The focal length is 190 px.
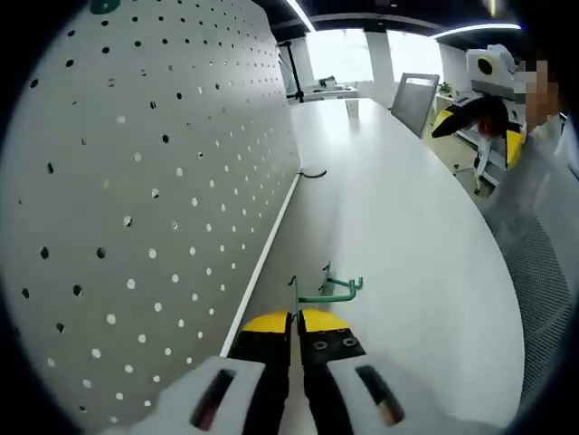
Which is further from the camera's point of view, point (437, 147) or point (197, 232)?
point (437, 147)

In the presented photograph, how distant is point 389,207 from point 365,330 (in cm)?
19.3

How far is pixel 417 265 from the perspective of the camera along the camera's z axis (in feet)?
0.61

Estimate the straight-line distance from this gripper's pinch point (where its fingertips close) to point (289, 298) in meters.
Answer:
0.08

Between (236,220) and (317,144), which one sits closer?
(236,220)

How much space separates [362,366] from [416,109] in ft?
3.36

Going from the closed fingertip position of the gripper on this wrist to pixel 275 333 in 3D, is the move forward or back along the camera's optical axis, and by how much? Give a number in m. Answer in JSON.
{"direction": "back", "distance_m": 0.046}

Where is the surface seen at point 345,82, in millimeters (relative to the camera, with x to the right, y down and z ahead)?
(1420, -3701, 3960)

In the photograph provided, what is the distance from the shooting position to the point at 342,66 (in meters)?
3.69

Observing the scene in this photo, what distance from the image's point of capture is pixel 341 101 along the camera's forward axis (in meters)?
1.31

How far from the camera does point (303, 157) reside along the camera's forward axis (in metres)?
0.47

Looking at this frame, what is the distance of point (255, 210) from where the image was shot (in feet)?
0.73

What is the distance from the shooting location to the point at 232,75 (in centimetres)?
15.3

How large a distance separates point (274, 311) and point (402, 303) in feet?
0.44

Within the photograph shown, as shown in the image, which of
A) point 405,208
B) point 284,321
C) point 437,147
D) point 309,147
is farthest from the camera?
point 437,147

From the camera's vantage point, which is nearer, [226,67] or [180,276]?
[180,276]

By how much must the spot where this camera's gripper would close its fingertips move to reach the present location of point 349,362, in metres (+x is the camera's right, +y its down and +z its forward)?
(0.023, -0.001, -0.072)

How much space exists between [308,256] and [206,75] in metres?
0.23

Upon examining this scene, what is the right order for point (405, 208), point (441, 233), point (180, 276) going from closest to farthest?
point (180, 276) → point (441, 233) → point (405, 208)

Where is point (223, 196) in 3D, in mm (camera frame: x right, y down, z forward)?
(-61, -23, 164)

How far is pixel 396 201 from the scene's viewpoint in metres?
0.28

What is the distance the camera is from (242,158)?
190mm

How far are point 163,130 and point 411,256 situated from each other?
0.27 m

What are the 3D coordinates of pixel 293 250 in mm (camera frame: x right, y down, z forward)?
(2, 38, 247)

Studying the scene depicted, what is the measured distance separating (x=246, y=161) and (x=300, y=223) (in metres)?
0.13

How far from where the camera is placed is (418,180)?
0.31 m

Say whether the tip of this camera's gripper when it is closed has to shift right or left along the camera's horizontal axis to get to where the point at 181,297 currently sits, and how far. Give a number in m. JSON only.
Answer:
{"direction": "left", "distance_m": 0.077}
